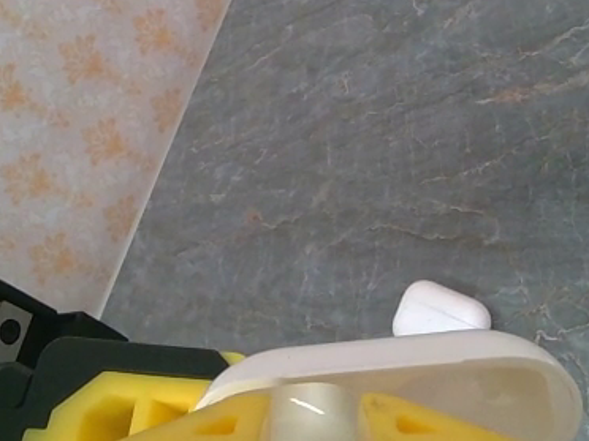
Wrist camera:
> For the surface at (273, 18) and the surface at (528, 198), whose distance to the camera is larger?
surface at (273, 18)
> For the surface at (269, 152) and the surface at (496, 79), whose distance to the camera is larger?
surface at (269, 152)
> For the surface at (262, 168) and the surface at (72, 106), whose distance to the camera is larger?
surface at (72, 106)
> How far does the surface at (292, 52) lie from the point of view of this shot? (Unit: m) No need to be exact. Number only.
0.59
